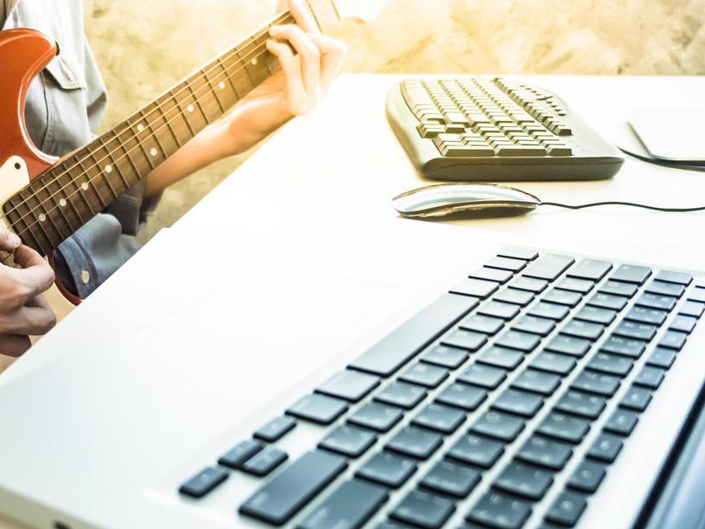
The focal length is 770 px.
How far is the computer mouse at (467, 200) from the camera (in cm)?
63.1
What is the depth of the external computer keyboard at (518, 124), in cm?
76.2
